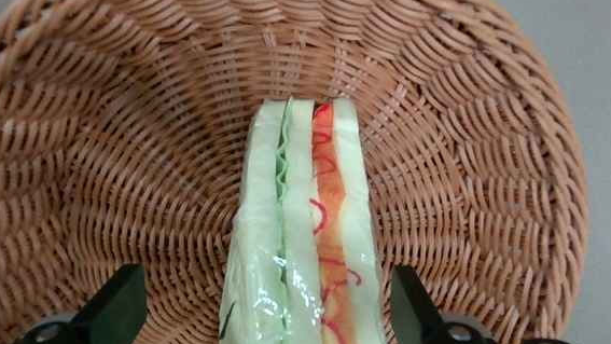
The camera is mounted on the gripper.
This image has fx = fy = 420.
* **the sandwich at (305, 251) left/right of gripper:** Right.
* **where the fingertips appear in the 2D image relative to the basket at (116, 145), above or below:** Below.
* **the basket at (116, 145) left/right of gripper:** Left.
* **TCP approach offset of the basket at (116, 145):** 5.7 centimetres.
